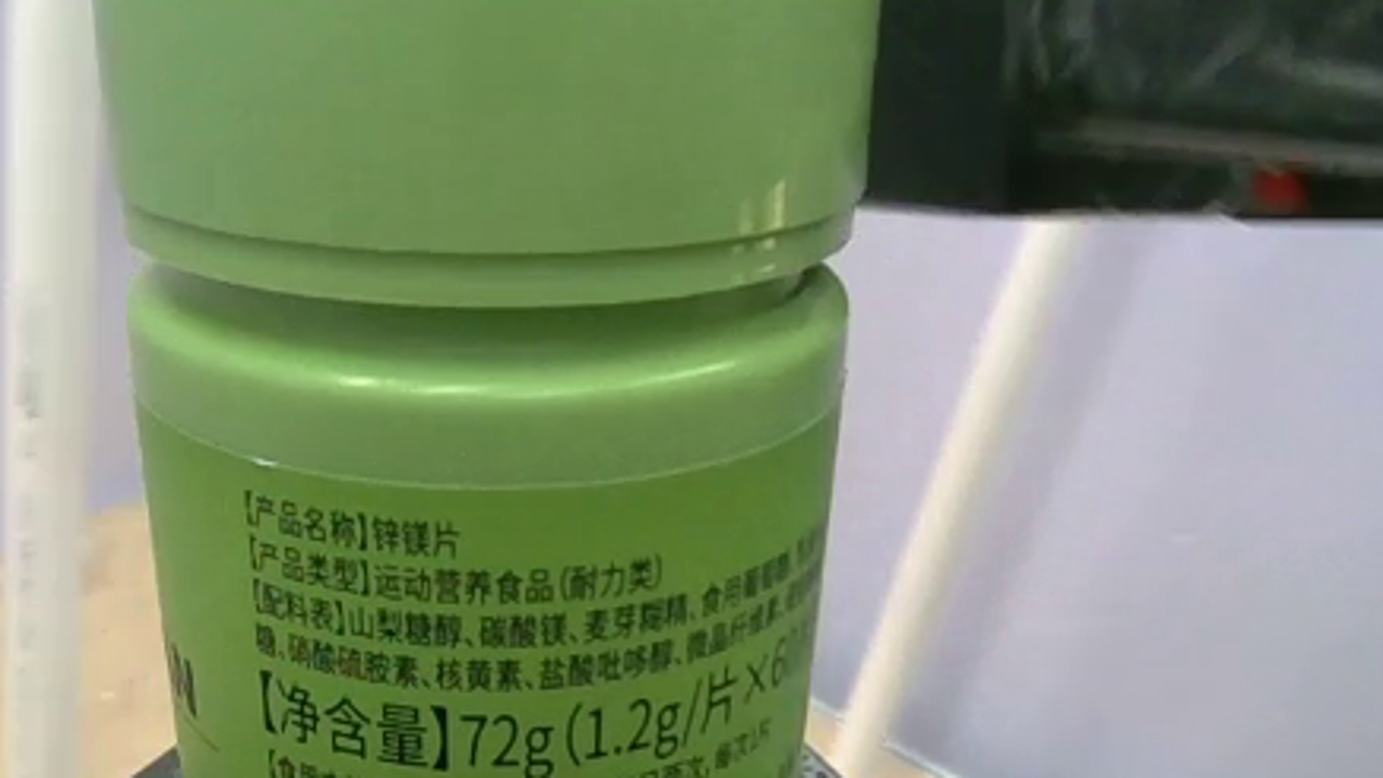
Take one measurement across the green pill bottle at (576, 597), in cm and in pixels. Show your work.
Actual size ~ 4.3 cm
Endpoints: (162, 597), (818, 597)
Size in pixels = 818 - 162 = 656 px
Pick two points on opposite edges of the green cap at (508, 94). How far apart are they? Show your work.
Actual size ~ 4.3 cm
Endpoints: (107, 89), (870, 99)
Size in pixels = sqrt((870 - 107)**2 + (99 - 89)**2) = 763 px
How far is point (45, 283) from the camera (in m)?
0.408
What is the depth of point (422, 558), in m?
0.077
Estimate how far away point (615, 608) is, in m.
0.080
